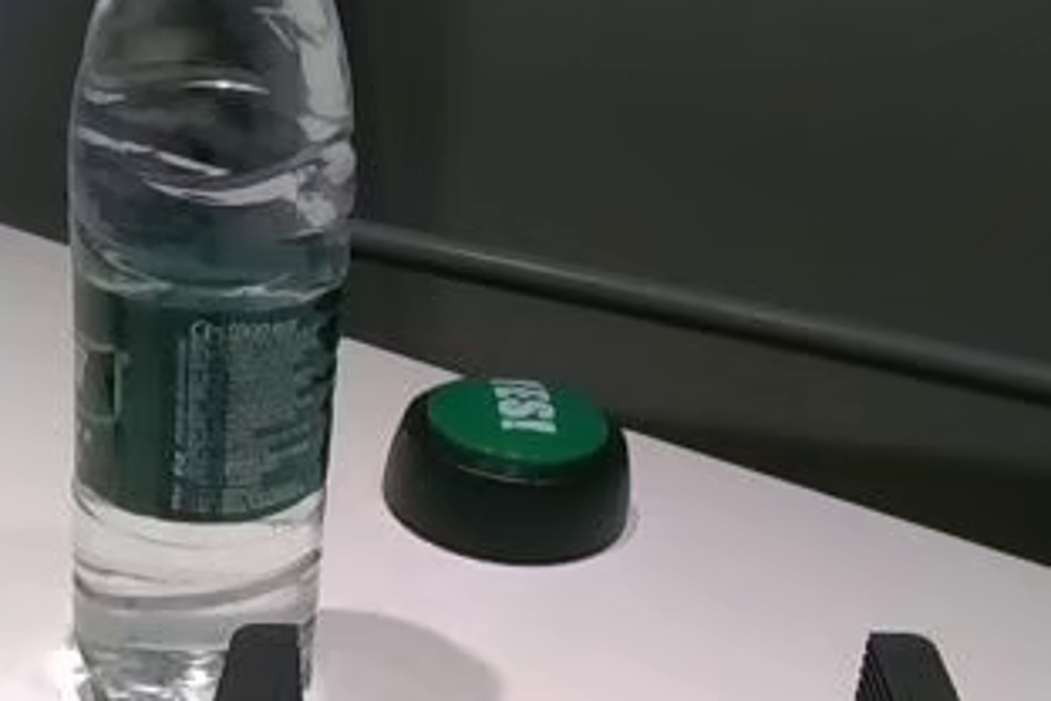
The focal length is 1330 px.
How much is the width of the low black-and-green round button in inches? Reply in plain English. The low black-and-green round button: about 3.2 in.
